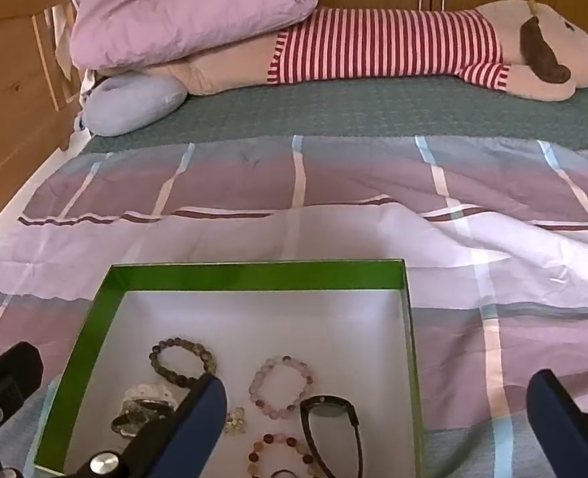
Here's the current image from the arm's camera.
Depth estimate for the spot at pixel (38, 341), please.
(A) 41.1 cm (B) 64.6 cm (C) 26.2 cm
A
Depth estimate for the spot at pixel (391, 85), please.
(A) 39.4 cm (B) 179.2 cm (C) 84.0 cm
C
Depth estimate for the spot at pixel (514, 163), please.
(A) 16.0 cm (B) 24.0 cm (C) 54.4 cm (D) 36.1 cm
C
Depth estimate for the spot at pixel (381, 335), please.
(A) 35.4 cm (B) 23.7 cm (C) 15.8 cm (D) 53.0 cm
A
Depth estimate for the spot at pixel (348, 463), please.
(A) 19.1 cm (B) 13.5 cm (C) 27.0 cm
C
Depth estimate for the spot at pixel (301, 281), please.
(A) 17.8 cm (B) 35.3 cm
B
